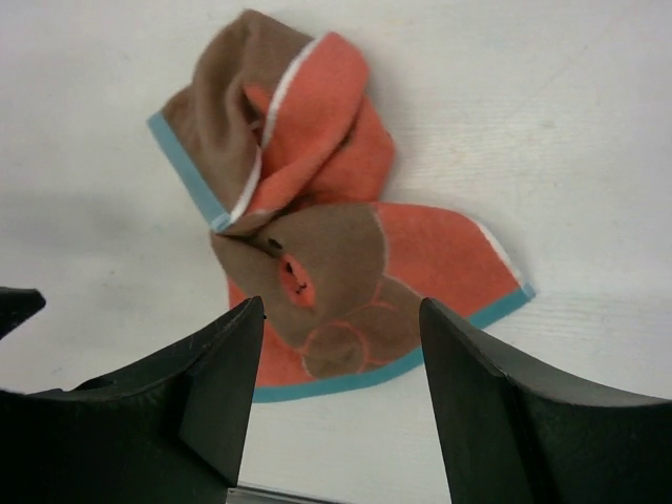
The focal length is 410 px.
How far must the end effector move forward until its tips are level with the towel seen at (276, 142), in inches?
6.3 in along the approach axis.
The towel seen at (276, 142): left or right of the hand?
Left for the towel seen at (276, 142).
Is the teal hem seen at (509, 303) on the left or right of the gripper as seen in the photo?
That's right.
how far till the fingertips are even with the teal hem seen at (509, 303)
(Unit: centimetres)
Still 7.4 cm.
